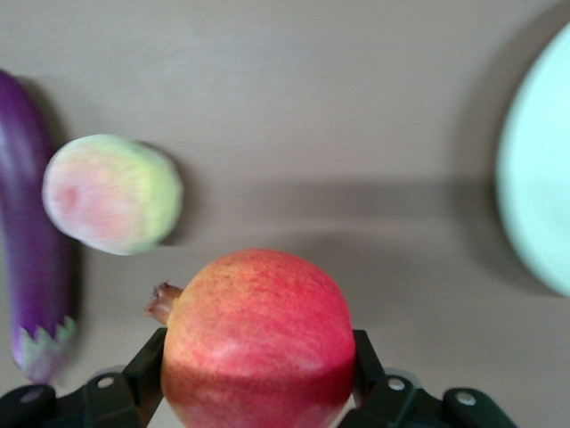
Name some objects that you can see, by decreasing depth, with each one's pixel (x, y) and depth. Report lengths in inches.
light turquoise plate: [533, 169]; 9.5 in
purple eggplant: [38, 264]; 9.4 in
green pink peach: [114, 194]; 7.6 in

